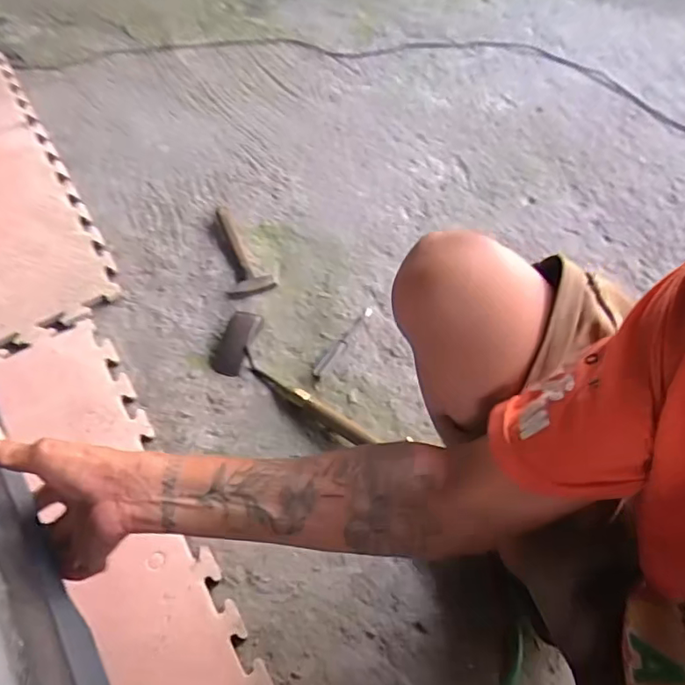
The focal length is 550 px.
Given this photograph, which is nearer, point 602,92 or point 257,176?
point 257,176

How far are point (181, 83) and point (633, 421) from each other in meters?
1.386

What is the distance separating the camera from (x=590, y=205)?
1.090m

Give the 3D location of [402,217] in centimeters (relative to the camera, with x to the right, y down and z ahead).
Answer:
(12.0, -24.9, 109.8)

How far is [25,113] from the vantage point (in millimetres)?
1298

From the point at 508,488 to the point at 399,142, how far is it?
3.273ft

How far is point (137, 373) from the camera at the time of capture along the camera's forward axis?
3.001 feet

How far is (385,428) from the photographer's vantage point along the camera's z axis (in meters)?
0.852

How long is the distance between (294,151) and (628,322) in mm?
1031

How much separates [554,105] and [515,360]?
1.047 m

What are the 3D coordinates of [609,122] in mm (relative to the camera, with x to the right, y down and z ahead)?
(595, -491, 1233)

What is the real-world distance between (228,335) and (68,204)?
49.1 centimetres

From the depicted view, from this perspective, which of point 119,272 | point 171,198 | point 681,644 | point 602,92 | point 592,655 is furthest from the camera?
point 602,92

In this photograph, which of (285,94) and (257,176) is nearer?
(257,176)

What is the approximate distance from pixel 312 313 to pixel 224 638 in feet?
1.700

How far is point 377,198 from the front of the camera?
43.49 inches

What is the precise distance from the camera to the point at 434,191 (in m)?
1.137

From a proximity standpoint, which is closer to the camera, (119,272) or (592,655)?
(592,655)

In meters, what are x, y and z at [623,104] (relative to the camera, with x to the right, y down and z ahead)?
(0.649, -0.550, 1.273)

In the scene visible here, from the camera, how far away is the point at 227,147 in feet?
4.031

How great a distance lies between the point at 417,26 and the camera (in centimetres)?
153.0

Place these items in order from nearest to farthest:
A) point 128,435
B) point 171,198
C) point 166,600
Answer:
point 166,600
point 128,435
point 171,198

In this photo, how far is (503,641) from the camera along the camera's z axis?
67.9 cm
